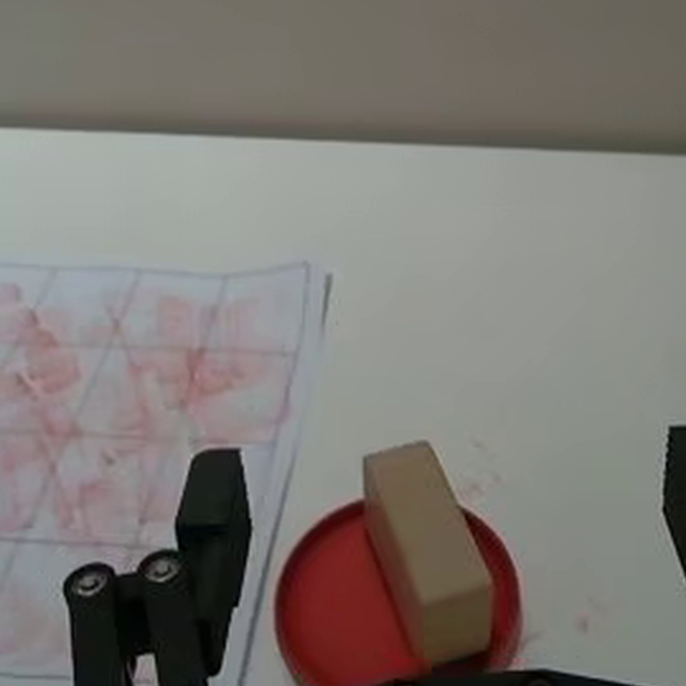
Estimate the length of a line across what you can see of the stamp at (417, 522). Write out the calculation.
Real size ≈ 5.4 cm
Edges: (389, 449), (468, 655)
Size in pixels = √((468 − 389)² + (655 − 449)²) = 221 px
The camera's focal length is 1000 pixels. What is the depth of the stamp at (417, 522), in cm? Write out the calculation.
Depth = focal length × real size / size in pixels = 1000 × 5.4 / 221 = 24.4 cm
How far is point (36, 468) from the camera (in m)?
0.308
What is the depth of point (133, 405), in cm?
32.6
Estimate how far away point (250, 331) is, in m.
0.352
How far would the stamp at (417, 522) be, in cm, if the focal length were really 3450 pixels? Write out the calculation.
Depth = focal length × real size / size in pixels = 3450 × 5.4 / 221 = 84.3 cm
